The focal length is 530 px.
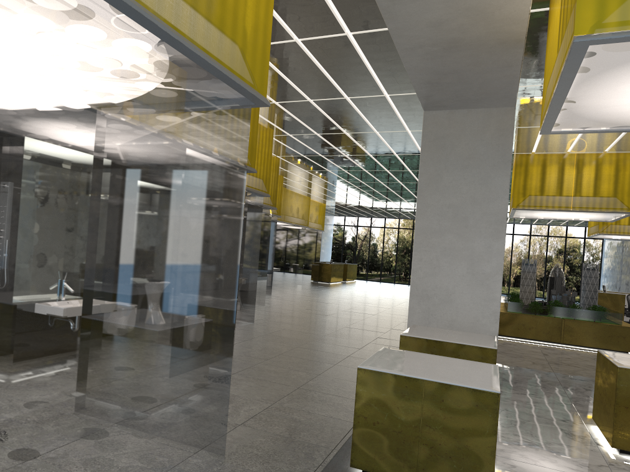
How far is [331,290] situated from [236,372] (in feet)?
81.4

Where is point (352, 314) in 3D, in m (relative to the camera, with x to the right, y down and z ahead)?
(1.35, 3.04, 21.46)

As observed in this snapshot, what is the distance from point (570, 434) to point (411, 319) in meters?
3.63

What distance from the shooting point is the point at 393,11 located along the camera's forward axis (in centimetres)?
706

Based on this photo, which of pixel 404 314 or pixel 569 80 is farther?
pixel 404 314

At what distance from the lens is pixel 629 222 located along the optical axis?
91.5 ft

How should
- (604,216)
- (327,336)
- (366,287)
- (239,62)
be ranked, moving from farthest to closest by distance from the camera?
(366,287)
(604,216)
(327,336)
(239,62)

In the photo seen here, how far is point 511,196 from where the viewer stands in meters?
20.8

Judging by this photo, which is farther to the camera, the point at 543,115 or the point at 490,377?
the point at 543,115

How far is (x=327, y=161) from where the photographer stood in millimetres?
21830

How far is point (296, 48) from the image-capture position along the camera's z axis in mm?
9733

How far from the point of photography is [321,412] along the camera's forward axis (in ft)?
25.8

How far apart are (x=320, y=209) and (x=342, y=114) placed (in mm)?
25490

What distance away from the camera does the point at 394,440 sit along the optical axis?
5.64m

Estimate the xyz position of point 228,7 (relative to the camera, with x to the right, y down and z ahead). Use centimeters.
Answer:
(-78, -210, 487)

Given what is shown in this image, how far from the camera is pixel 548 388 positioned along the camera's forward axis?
1167 cm

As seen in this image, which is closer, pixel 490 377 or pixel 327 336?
pixel 490 377

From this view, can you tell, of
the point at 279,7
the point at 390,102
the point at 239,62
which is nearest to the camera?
the point at 239,62

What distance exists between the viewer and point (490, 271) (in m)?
11.3

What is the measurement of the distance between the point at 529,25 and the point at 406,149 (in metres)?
9.83

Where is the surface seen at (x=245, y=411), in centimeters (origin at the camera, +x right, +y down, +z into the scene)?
(-96, 245, 735)

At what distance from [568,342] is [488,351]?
1154 centimetres

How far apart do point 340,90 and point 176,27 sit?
8670mm
